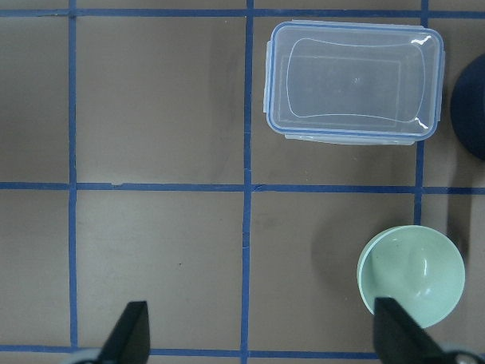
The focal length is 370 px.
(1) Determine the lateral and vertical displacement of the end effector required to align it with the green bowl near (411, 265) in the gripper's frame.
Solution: 23.8 centimeters to the right / 10.3 centimeters down.
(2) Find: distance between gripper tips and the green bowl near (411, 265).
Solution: 43.3 centimeters.
